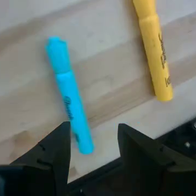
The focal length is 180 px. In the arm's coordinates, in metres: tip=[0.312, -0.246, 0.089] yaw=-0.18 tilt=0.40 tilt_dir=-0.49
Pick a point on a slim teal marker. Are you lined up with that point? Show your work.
Slim teal marker: at (67, 109)
Spot straight below the gripper: (68, 95)
Offset right in the picture ~ 0.000 m
Offset up in the picture ~ -0.014 m
Picture right, in the arm's axes = (cos(yaw), sin(yaw)) = (cos(-0.18), sin(-0.18)) = (0.984, -0.179)
Picture up, in the arm's axes = (-sin(yaw), cos(yaw)) = (0.179, 0.984)
Move = offset right * picture right + offset up * picture up = 0.000 * (0.984, -0.179) + (-0.014) * (0.179, 0.984) = (-0.003, -0.014) m
Target = tip + move = (0.312, -0.246) + (-0.003, -0.014) = (0.309, -0.260) m
Length of the move = sqrt((-0.003)**2 + (-0.014)**2) = 0.014 m
Lined up (within 0.02 m)? 0.014 < 0.02, so yes
